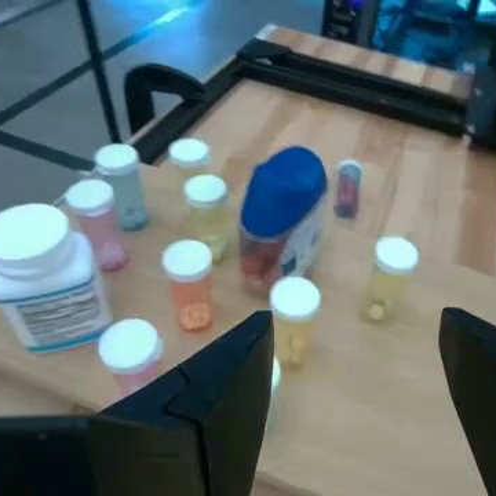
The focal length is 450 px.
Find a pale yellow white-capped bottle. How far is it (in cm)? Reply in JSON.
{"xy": [396, 250], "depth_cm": 27.1}
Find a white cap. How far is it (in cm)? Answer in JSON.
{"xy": [128, 345], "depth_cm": 20.7}
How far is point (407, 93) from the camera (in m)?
0.602
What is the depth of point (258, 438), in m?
0.089
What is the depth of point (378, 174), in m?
0.497
